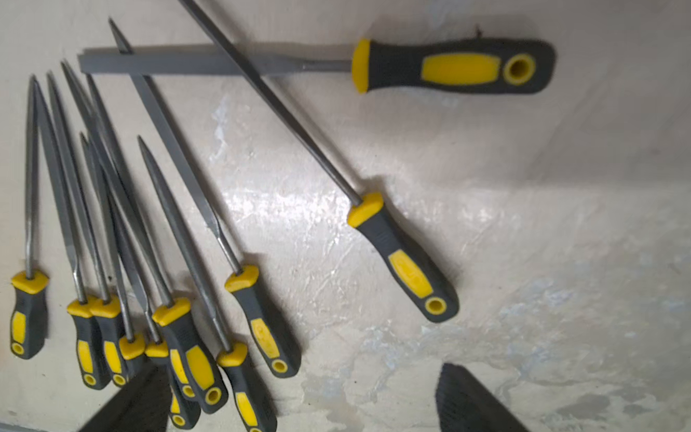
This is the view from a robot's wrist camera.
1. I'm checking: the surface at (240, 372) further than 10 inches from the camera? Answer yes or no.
No.
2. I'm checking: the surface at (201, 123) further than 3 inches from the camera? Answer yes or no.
Yes.
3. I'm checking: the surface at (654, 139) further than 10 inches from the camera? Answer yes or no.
No.
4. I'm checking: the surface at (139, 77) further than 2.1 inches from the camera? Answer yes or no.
Yes.
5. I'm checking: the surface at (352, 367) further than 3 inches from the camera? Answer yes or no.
Yes.
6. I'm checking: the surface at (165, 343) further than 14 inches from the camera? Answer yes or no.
No.
